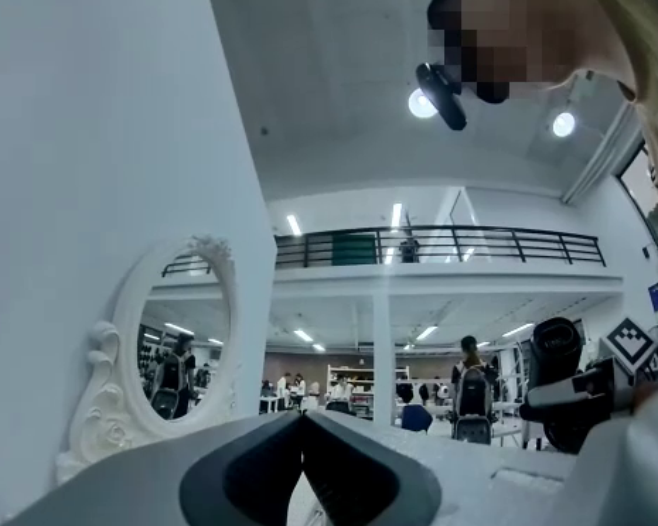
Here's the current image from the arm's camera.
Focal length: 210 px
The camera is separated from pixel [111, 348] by 0.294 m.
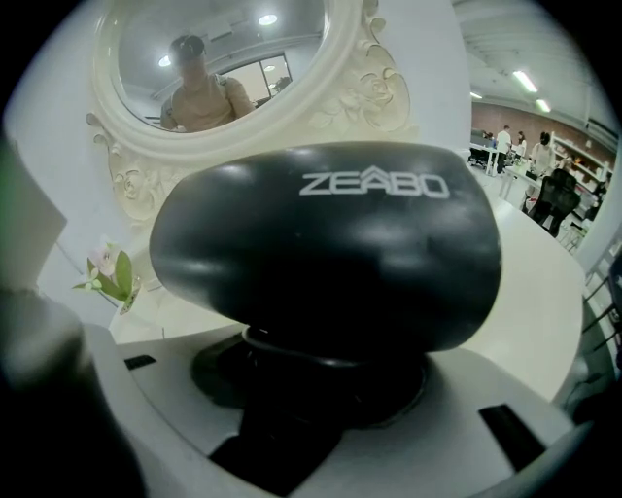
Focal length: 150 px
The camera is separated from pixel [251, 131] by 0.193 m.
